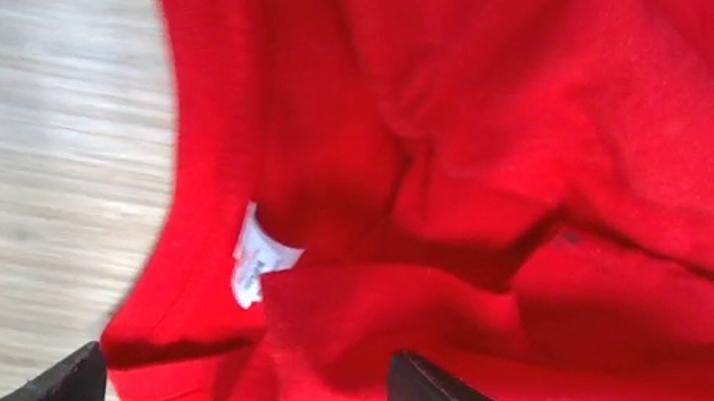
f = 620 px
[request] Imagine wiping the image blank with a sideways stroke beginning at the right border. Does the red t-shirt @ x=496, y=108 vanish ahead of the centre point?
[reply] yes
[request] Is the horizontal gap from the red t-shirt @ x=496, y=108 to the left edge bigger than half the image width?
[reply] yes
